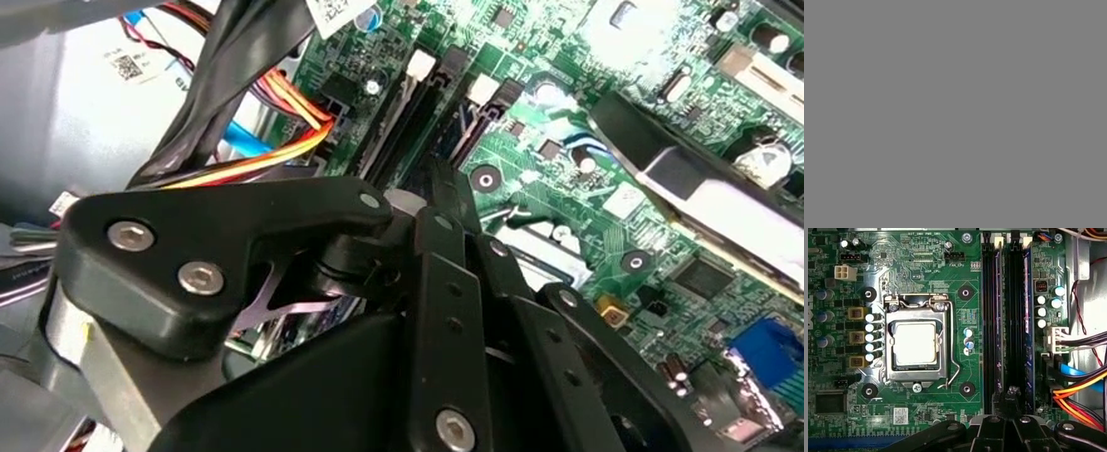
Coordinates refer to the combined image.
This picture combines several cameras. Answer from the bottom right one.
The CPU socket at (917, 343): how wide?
4.8 cm.
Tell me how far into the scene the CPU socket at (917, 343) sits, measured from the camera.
18.7 cm.
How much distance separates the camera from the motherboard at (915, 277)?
19.3 cm.
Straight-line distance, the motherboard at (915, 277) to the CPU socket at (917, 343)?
5.1 cm.
